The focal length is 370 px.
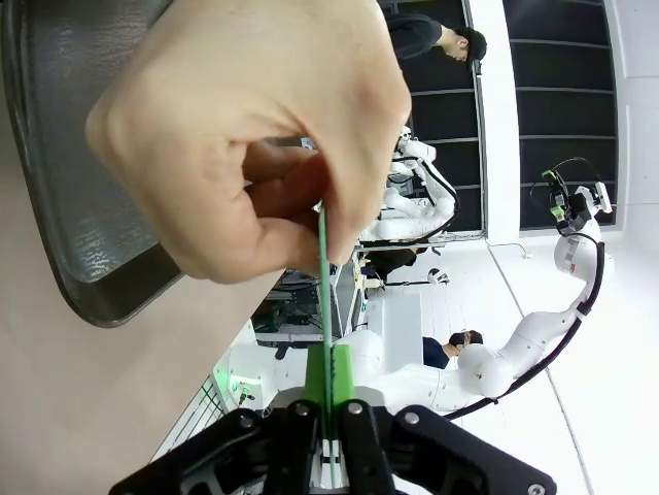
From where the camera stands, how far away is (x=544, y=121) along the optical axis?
5047 millimetres

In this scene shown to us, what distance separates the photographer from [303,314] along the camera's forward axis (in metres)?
2.530

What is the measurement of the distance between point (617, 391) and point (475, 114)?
4.455 m

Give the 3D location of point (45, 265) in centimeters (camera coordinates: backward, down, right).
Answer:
(-30.7, 1.5, -29.9)

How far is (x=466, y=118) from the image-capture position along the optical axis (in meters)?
5.382

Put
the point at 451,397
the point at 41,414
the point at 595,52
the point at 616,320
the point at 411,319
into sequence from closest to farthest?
the point at 41,414, the point at 451,397, the point at 411,319, the point at 616,320, the point at 595,52

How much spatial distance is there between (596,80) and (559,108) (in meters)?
0.927

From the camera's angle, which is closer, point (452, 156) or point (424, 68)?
point (424, 68)

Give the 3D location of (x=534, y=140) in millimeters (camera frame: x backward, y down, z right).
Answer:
(-5202, -1775, 3287)

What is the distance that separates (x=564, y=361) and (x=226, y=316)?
368.9 cm

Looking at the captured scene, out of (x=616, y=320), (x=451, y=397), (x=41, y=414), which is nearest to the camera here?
(x=41, y=414)

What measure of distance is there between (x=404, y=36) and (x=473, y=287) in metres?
3.808

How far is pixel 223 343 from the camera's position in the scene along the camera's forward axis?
0.673m

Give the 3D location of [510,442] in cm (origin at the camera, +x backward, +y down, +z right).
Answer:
(-250.9, 156.9, 146.2)

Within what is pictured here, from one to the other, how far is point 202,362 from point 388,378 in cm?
45.6

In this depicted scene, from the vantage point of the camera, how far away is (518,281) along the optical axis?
15.674 feet

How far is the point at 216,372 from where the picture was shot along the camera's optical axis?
854 mm

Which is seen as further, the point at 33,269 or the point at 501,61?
the point at 501,61

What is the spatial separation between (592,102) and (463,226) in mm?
3181

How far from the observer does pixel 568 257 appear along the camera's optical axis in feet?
2.755

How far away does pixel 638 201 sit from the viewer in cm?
455.7

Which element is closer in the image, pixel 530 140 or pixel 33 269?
pixel 33 269

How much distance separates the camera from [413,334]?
218.5cm
